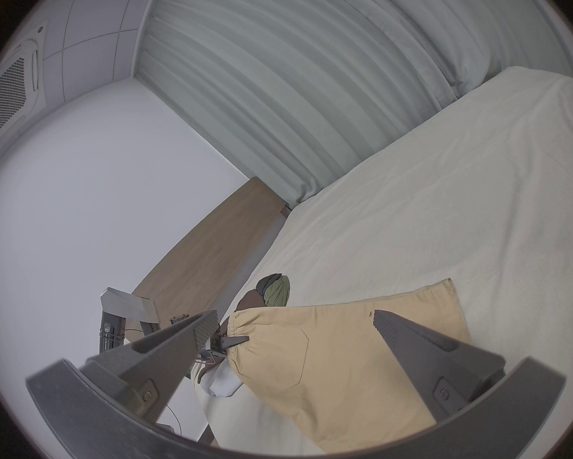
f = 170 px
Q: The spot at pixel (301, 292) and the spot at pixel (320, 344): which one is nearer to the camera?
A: the spot at pixel (320, 344)
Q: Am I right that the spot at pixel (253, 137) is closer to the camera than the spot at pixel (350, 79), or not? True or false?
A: false
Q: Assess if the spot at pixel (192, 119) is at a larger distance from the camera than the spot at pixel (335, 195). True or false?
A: true
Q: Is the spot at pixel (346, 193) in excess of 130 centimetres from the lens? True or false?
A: false
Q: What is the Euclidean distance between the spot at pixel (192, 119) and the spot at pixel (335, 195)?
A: 144.2 centimetres
